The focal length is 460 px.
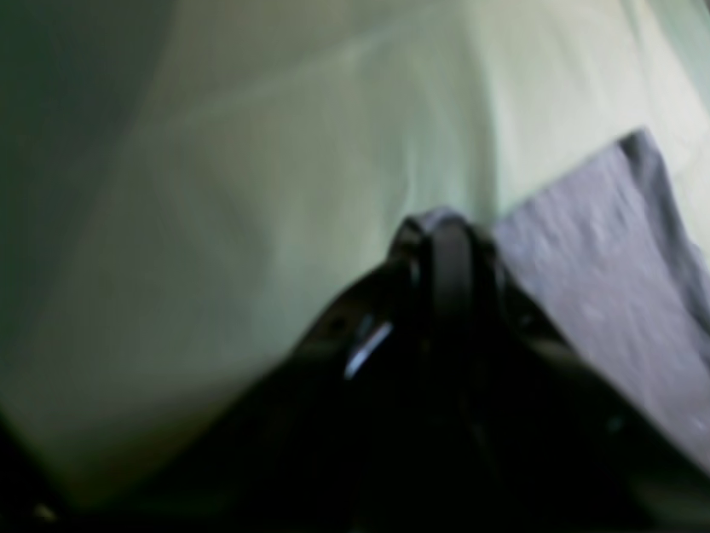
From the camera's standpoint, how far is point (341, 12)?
0.32 meters

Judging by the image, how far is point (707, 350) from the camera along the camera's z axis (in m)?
0.35

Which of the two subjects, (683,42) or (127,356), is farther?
(683,42)

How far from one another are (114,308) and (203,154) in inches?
3.37

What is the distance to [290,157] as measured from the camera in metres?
0.27

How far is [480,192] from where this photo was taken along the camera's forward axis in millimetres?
310

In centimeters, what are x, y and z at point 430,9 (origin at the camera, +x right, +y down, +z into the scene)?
(5.8, -19.3, 34.9)

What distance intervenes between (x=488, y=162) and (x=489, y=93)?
6.3 cm

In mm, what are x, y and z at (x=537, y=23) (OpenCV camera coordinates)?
(163, -218, 398)

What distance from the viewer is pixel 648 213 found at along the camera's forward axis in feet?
1.23

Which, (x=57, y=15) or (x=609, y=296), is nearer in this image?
(x=57, y=15)

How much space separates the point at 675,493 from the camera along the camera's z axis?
4.7 cm

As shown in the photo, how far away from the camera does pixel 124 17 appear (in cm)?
25.9

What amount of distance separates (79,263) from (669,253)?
418mm

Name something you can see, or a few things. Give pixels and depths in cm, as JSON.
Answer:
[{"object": "table", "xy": [223, 183], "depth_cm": 25.0}]

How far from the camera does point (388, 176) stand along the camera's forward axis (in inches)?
11.32

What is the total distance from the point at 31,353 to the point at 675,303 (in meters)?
0.42
